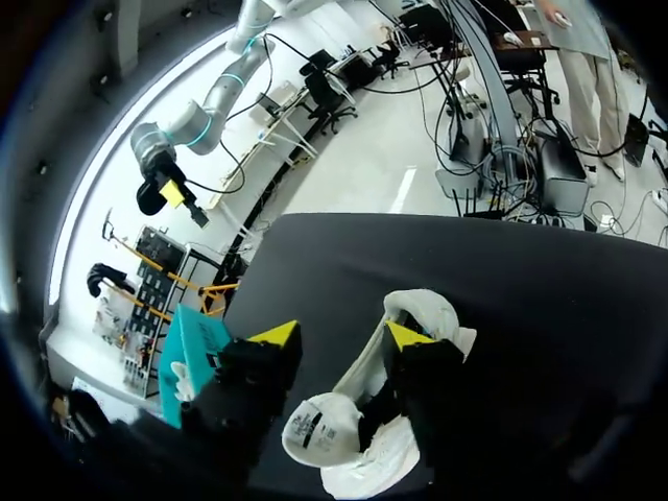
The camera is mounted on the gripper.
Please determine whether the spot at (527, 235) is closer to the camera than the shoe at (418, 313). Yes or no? No
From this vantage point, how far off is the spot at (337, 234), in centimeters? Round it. That's 45cm.
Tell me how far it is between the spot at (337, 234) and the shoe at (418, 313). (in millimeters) Roughly 310mm.
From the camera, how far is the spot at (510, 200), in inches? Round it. Close to 30in.
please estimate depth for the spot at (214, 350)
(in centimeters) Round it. The depth is 40cm.
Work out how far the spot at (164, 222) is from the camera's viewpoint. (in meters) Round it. Somewhere near 2.15m.
